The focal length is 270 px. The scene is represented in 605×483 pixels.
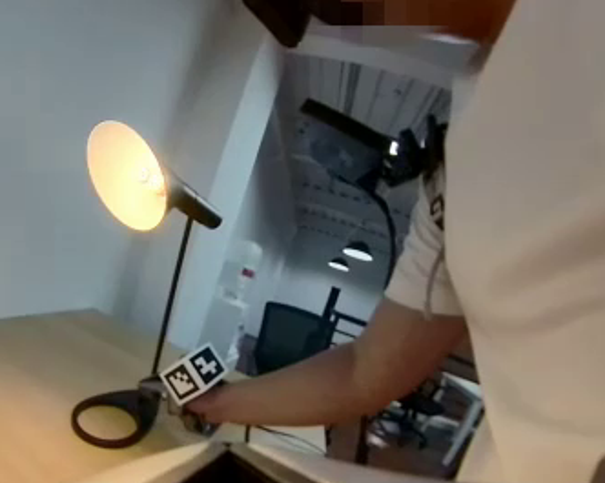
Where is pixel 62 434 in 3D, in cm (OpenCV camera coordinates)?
(-34.4, 28.3, 23.6)

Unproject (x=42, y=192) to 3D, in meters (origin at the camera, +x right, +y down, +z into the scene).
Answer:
(-0.682, -0.184, 0.550)

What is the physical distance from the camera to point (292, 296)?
4.116 m

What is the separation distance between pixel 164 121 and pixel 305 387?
1.164 m

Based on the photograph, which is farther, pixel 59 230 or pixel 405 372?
pixel 59 230

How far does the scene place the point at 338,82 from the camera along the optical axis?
239.4 centimetres

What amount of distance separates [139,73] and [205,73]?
0.511 metres

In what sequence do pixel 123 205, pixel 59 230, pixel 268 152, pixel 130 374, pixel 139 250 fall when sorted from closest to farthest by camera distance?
pixel 123 205 → pixel 130 374 → pixel 59 230 → pixel 139 250 → pixel 268 152

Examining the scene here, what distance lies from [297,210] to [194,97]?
3097 millimetres

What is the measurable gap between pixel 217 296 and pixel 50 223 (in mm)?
1208

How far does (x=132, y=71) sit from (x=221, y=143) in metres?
0.497

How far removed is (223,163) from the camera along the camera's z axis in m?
1.254

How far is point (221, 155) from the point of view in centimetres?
122.5

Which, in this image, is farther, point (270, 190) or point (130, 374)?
point (270, 190)

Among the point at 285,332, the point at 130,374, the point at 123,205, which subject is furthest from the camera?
the point at 285,332

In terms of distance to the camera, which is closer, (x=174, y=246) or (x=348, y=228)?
(x=174, y=246)

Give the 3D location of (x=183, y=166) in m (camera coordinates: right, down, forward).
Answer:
(-0.523, -0.366, 1.205)

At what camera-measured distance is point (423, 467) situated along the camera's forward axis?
198.0 cm

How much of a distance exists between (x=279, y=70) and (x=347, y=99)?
40.11 inches

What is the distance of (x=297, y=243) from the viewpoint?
4218 mm

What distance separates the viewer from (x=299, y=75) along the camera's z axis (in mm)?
2398

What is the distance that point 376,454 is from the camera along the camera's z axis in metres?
1.937

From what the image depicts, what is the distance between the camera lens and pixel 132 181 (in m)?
0.312
